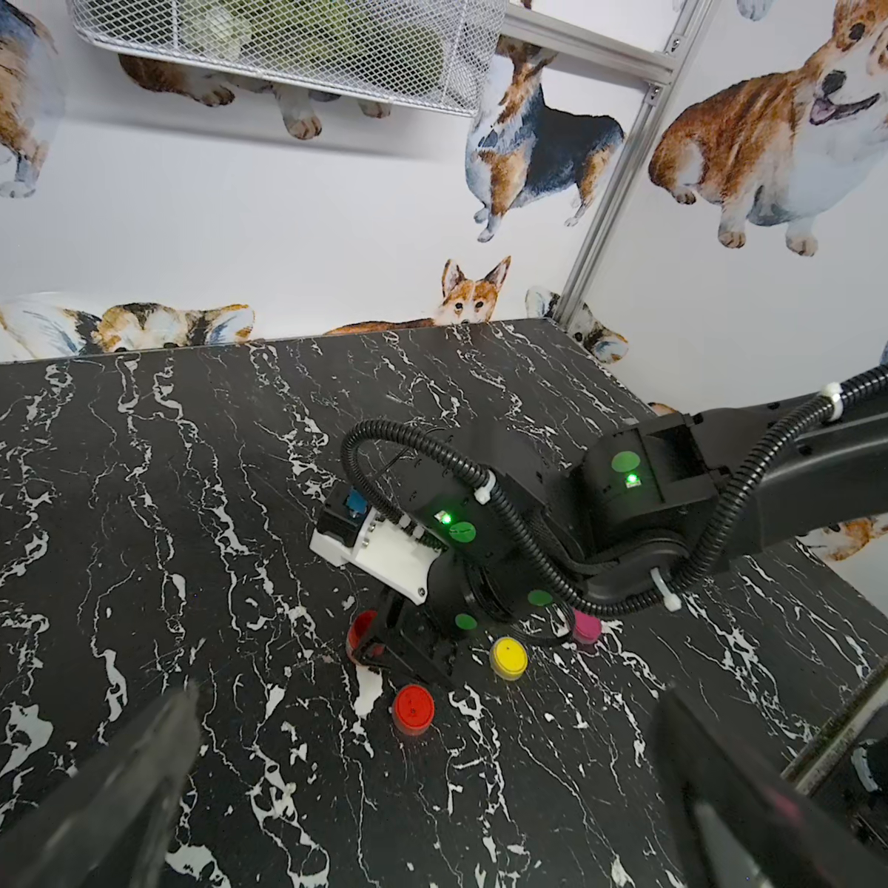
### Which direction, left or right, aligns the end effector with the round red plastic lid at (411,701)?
left

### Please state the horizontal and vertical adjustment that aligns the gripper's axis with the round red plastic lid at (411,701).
left by 0.014 m / down by 0.278 m

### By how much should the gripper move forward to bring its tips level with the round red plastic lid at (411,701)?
0.207 m

